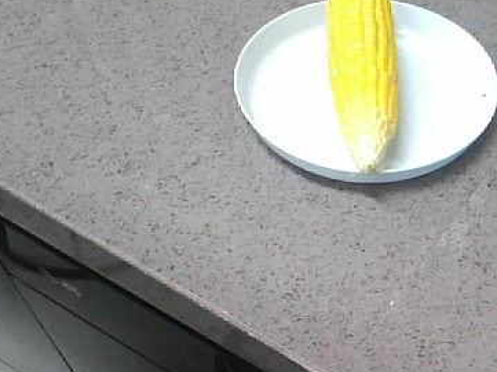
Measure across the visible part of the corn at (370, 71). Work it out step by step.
Actual size ≈ 4.3 cm
Edges: (330, 73), (395, 70)
Apparent size = √((395 − 330)² + (73 − 70)²) = 65 px
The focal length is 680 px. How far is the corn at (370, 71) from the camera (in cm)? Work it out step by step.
Distance from the camera = focal length × actual size ÷ apparent size = 680 × 4.3 ÷ 65 = 45.0 cm
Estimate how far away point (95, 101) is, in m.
0.48
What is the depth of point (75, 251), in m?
0.44
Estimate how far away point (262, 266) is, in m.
0.41
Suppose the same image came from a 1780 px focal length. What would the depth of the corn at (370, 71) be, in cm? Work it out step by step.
Distance from the camera = focal length × actual size ÷ apparent size = 1780 × 4.3 ÷ 65 = 117.8 cm
